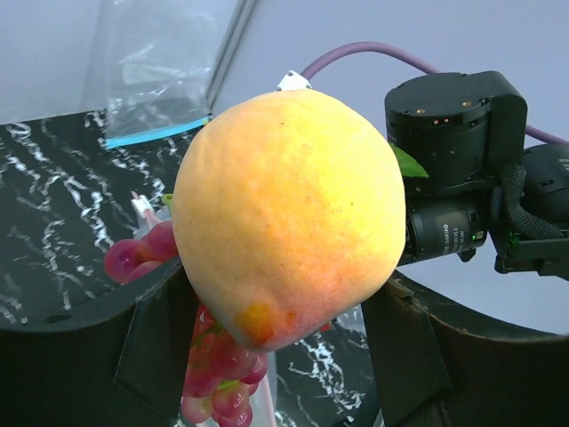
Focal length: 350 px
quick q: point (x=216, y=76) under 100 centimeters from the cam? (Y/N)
Y
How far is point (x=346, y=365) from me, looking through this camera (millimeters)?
Around 569 millimeters.
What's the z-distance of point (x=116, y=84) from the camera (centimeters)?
Approximately 60.9 centimeters.
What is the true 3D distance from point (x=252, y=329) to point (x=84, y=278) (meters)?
Looks like 0.447 meters.
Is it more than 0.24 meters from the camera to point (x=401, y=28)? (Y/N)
Y
